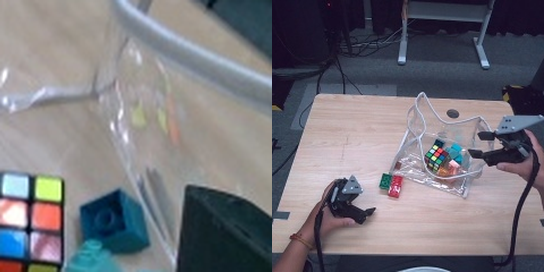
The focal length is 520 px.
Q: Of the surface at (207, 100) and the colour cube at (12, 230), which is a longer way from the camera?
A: surface at (207, 100)
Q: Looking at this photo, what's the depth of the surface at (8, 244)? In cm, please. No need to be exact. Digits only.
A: 25
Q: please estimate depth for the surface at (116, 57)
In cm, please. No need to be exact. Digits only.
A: 46
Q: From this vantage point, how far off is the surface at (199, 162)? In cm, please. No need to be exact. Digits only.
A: 41
